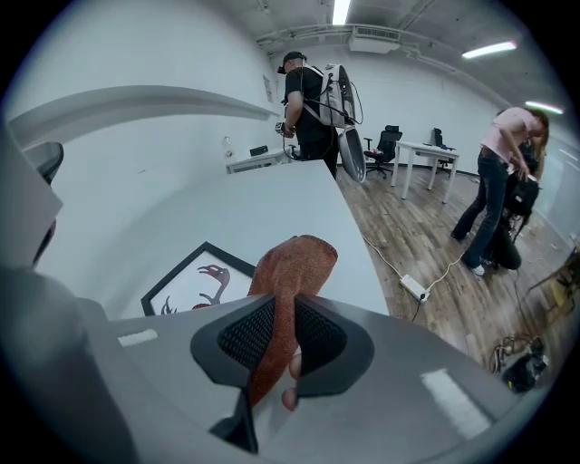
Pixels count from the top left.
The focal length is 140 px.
Q: Compared with point <356, 276>, is the cloth at <295, 268> closer to the camera?
A: yes
Q: Checking: how far is point <352, 235> from my camera right now? (in meters) Digits only.
A: 0.190
Q: How far does point <268, 183> lie from the point of view of this shot? (in meters) Digits only.
A: 0.452
Q: Is point <245, 283> nearer than 0.3m to the camera or not?
A: yes
Q: point <196, 226> further from lens than point <236, 203>
A: no
Q: Tell me if point <403, 281> is nearer to the camera than 0.3m.
A: no
